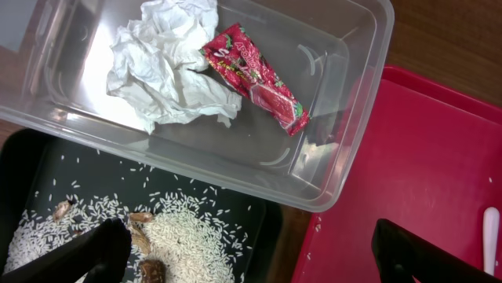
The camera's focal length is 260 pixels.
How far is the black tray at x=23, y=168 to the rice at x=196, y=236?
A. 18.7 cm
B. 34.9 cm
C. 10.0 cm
A
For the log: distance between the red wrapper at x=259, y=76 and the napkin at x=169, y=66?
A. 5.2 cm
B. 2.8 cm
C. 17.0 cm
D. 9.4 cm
D
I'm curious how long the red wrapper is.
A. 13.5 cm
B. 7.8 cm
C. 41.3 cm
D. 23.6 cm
A
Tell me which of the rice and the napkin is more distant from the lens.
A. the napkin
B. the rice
B
